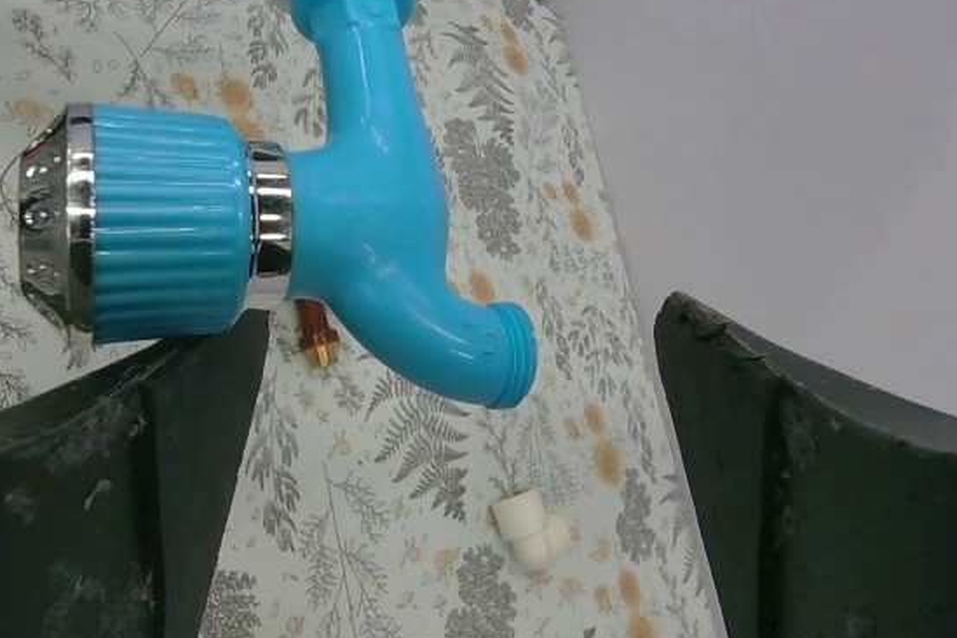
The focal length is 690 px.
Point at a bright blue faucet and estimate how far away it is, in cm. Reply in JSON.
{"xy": [164, 225], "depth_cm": 9.8}
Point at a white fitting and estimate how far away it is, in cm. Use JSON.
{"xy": [539, 536], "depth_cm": 50.0}
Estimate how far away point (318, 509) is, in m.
0.429
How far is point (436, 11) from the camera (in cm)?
74.3
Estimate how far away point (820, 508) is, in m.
0.082
